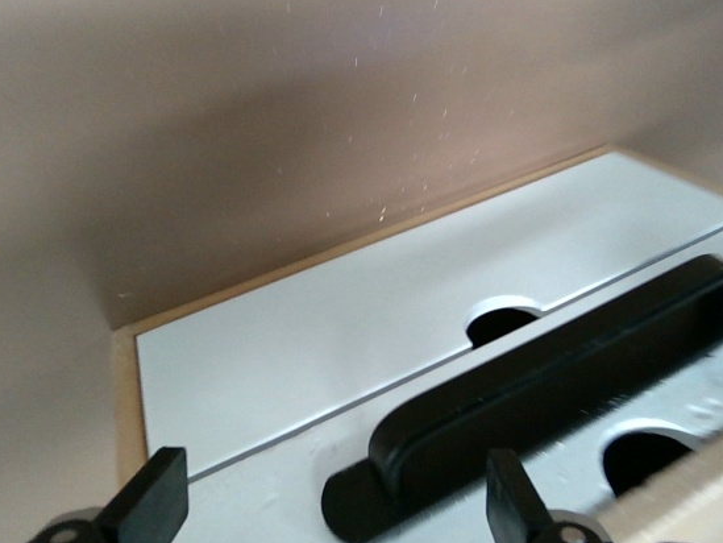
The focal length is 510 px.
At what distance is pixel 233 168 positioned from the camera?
26.5 centimetres

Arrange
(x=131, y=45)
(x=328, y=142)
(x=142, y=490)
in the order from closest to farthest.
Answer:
(x=142, y=490) < (x=131, y=45) < (x=328, y=142)

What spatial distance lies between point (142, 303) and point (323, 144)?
131mm

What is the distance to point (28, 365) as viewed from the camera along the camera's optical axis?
0.267 meters

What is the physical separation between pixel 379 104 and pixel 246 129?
7.6 cm

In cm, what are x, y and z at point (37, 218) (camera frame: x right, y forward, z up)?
(-14.9, 23.6, 2.5)

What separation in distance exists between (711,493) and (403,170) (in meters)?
0.216

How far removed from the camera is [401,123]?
295mm

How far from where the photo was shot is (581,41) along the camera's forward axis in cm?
32.2

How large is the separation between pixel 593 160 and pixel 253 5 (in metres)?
0.268

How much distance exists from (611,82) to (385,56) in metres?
0.180

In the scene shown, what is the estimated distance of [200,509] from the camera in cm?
21.4

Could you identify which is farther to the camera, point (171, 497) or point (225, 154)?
point (225, 154)

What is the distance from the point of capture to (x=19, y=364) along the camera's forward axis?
0.264 m

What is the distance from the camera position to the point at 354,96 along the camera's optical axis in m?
0.276

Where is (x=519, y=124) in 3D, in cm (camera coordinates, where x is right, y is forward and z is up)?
(10.3, 32.9, 9.6)

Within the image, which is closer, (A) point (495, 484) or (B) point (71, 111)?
(A) point (495, 484)

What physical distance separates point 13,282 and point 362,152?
0.189 metres

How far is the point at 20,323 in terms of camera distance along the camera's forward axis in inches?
10.04

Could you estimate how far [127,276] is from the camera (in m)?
0.268

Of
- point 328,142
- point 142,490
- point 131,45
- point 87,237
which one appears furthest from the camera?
point 328,142

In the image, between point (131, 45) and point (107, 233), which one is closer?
point (131, 45)

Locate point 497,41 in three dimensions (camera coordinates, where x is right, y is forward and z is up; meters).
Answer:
(0.080, 0.297, 0.136)
